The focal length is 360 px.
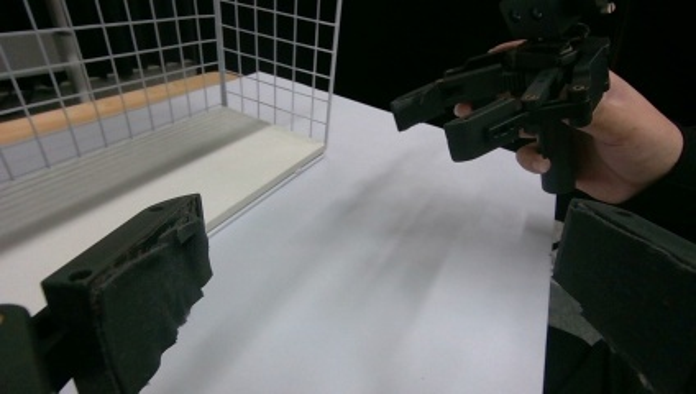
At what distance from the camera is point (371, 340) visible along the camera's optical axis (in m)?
0.228

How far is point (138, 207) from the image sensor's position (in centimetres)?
27.8

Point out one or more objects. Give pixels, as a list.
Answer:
- rack [271,74]

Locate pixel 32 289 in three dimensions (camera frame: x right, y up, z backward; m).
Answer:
(-0.187, -0.054, -0.209)

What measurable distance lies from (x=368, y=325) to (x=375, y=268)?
5.4 cm

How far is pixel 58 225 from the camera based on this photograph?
252 millimetres

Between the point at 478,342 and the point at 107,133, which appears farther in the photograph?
the point at 107,133

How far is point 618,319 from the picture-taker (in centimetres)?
7.3

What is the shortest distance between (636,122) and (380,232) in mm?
199

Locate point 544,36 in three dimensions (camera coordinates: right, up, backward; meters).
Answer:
(0.128, 0.105, -0.231)

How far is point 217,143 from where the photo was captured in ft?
1.237

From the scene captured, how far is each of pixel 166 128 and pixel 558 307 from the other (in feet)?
3.996

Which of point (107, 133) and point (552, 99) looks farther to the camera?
point (107, 133)

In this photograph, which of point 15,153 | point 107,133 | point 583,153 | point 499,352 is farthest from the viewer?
point 107,133

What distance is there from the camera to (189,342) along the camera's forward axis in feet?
0.690

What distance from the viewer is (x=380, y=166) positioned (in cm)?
41.0

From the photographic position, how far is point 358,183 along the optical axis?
0.376m

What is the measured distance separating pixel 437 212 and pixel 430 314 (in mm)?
125
